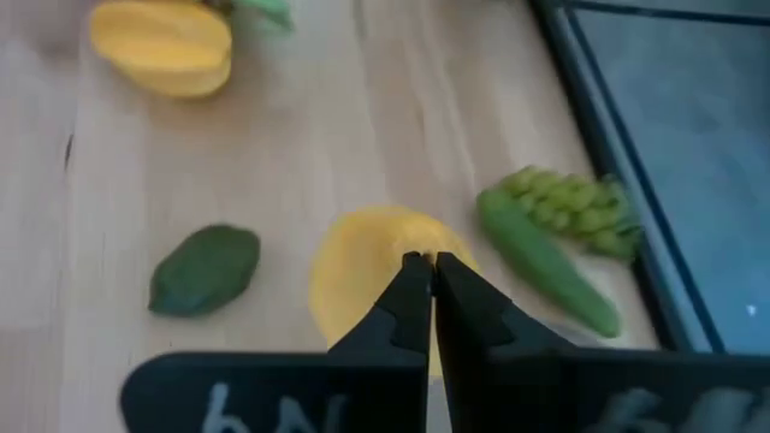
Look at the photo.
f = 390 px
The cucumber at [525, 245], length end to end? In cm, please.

It's 16.8 cm long.

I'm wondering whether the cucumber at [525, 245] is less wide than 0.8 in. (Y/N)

N

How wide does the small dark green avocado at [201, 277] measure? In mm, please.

Looks like 45 mm.

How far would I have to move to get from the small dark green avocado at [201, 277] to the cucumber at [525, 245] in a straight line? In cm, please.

Straight line: 24.4 cm.

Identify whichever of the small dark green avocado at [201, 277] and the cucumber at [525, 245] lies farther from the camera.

The cucumber, by depth.

